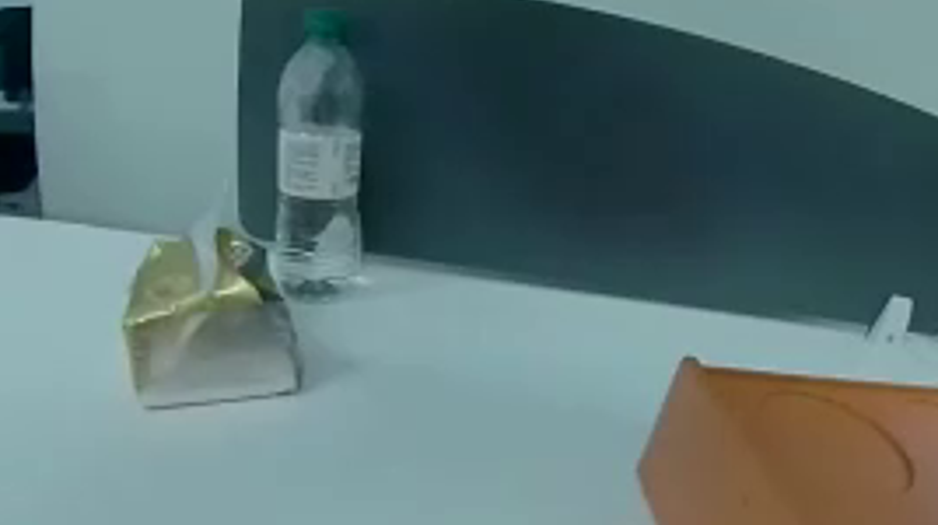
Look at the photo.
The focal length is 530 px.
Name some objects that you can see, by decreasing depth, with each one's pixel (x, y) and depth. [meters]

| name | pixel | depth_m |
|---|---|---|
| clear plastic bottle | [320, 96] | 0.363 |
| gold foil bag | [190, 337] | 0.276 |

